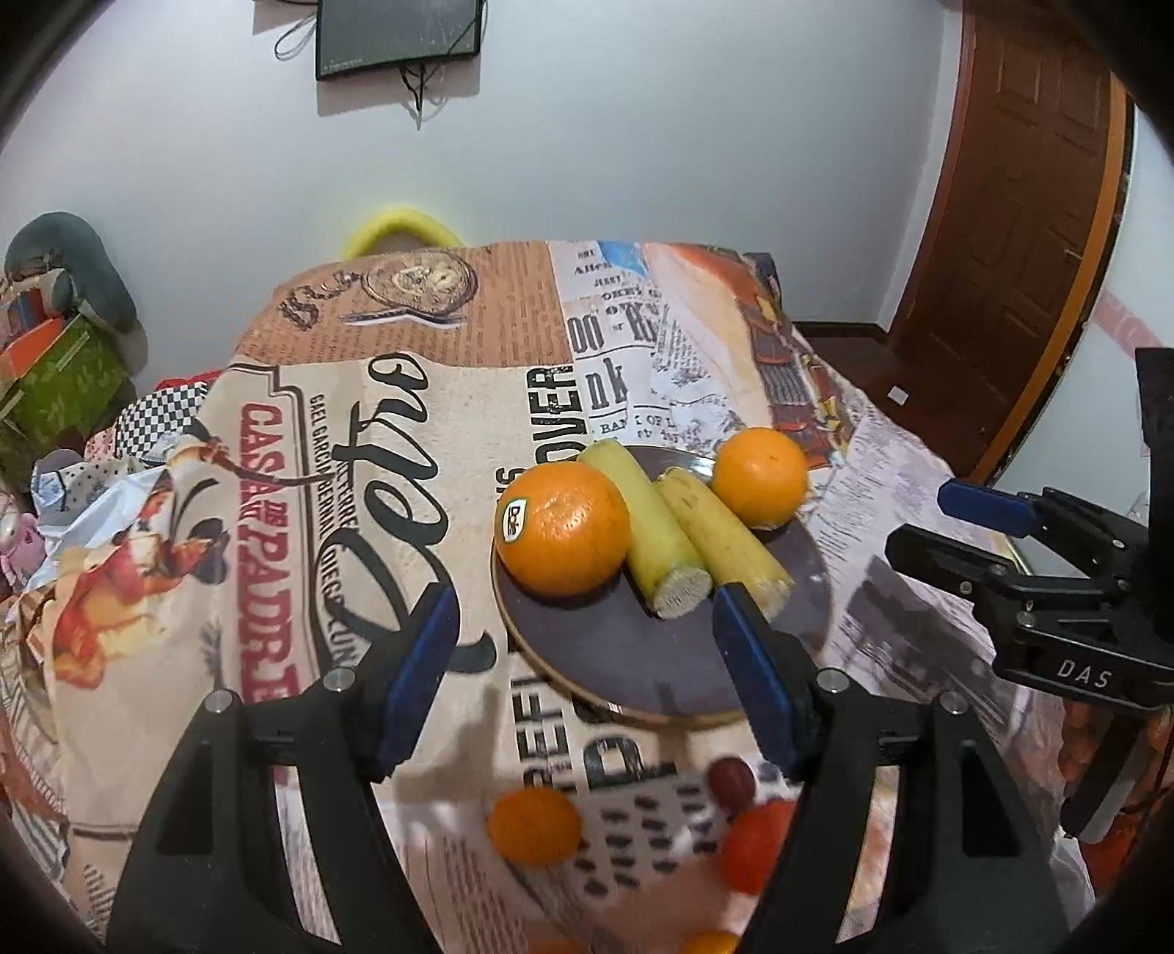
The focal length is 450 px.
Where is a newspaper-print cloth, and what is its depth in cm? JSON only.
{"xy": [340, 472], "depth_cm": 27.6}
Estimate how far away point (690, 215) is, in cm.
123.3
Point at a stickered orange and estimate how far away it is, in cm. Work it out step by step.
Position in the image: (560, 528)
Edge pixels: (501, 558), (622, 498)
Span in pixels = √((622 − 501)² + (558 − 498)²) = 135 px
Actual span ≈ 6.4 cm
Depth = focal length × actual span / span in pixels = 450 × 6.4 / 135 = 21.3 cm
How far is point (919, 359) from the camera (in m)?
1.653
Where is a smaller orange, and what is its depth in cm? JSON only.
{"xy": [760, 468], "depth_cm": 25.1}
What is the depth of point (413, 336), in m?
0.368
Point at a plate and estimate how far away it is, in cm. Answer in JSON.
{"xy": [654, 671], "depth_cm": 20.3}
